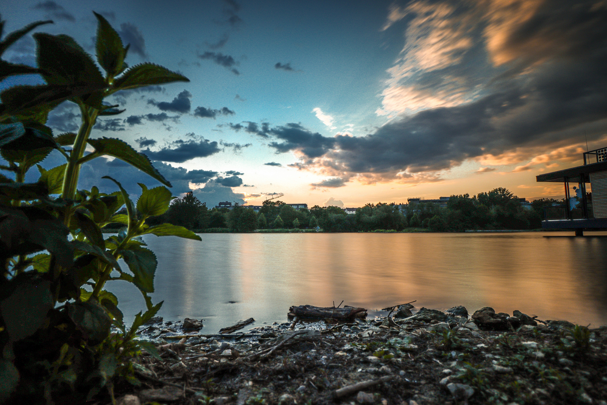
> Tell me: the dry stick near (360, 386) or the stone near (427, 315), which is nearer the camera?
The dry stick, it seems.
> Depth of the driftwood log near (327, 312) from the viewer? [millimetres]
Around 1718 millimetres.
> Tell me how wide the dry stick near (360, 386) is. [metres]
0.018 metres wide.
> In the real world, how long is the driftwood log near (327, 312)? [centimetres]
Around 40.8 centimetres long.
